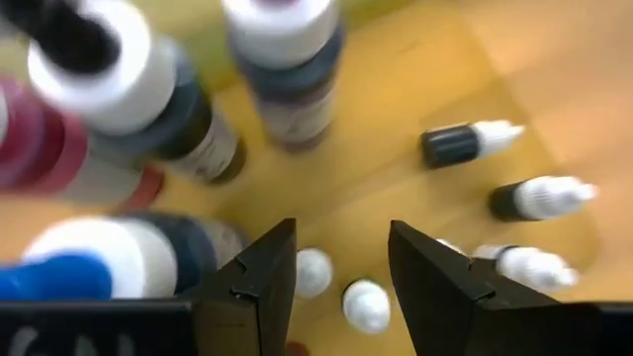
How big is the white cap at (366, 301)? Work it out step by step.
Physical size ≈ 2.0 cm
Edges: (366, 280), (366, 332)
Size in the image = 332 − 280 = 52 px
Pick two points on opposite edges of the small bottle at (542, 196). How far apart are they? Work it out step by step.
Physical size ≈ 1.7 cm
Edges: (538, 177), (548, 218)
Size in the image = √((548 − 538)² + (218 − 177)²) = 42 px
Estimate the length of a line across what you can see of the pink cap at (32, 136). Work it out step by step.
Physical size ≈ 2.5 cm
Edges: (32, 93), (32, 182)
Size in the image = 182 − 93 = 89 px
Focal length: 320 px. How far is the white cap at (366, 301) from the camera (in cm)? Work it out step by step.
Depth = focal length × physical size / size in the image = 320 × 2.0 / 52 = 12.3 cm
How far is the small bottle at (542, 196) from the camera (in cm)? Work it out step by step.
Depth = focal length × physical size / size in the image = 320 × 1.7 / 42 = 13.0 cm
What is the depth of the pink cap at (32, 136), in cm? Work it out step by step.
Depth = focal length × physical size / size in the image = 320 × 2.5 / 89 = 9.0 cm
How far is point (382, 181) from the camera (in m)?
0.165
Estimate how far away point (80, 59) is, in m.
0.066
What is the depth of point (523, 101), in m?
0.173
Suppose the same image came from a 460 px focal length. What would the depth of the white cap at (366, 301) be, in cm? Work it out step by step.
Depth = focal length × physical size / size in the image = 460 × 2.0 / 52 = 17.7 cm
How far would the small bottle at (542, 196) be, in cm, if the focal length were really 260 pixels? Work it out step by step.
Depth = focal length × physical size / size in the image = 260 × 1.7 / 42 = 10.5 cm
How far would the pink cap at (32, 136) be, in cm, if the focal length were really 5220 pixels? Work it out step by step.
Depth = focal length × physical size / size in the image = 5220 × 2.5 / 89 = 146.6 cm
